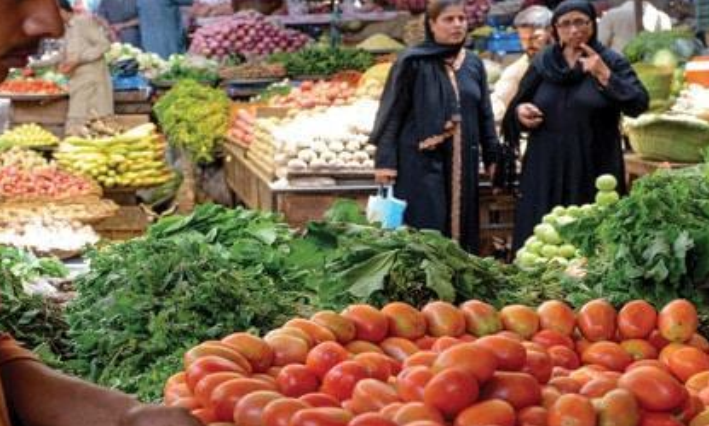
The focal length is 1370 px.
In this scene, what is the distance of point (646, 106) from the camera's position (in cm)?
739

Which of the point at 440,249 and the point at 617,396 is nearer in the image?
the point at 617,396

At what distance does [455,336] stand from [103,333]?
1.50 m

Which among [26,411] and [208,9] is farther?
[208,9]

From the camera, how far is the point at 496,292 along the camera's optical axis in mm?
4358

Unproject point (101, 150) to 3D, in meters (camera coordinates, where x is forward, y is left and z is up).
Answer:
(10.97, 2.02, 0.50)

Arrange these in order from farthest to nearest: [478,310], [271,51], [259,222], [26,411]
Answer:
[271,51], [259,222], [478,310], [26,411]

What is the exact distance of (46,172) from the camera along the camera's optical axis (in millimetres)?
9565

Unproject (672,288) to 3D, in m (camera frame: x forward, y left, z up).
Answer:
(4.37, -1.02, -0.24)

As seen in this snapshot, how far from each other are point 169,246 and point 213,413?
2.11 metres

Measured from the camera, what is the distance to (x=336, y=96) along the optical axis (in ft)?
36.0

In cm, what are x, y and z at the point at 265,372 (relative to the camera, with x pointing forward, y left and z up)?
(272, 18, -32)

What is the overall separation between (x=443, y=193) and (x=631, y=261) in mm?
3478

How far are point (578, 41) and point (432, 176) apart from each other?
1.11 m

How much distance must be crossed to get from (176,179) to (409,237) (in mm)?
7887

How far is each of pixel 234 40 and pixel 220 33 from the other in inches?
7.2

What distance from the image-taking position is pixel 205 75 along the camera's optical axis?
1317 centimetres

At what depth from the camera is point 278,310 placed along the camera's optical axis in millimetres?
4056

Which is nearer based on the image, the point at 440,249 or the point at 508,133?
the point at 440,249

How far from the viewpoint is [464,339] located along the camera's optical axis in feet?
9.25

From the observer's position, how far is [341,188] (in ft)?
27.4

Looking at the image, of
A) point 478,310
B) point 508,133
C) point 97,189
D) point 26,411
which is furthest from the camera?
point 97,189

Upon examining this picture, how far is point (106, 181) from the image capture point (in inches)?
426
